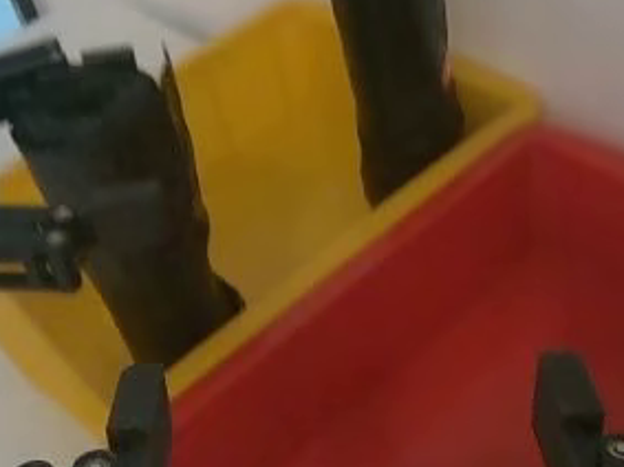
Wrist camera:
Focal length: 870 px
Measured from the camera, the spot at x=461, y=84 is 0.41m away.
Looking through the camera, the spot at x=31, y=9 is about 0.90m away.
distance from the spot at x=550, y=56 to the spot at x=375, y=278 is roughly 0.14m
The camera is separated from the spot at x=62, y=245 by 0.22m.
The camera is separated from the spot at x=367, y=205 by 0.45m.
The distance separating the spot at x=461, y=84 and the spot at x=232, y=296 is roughly 0.15m.
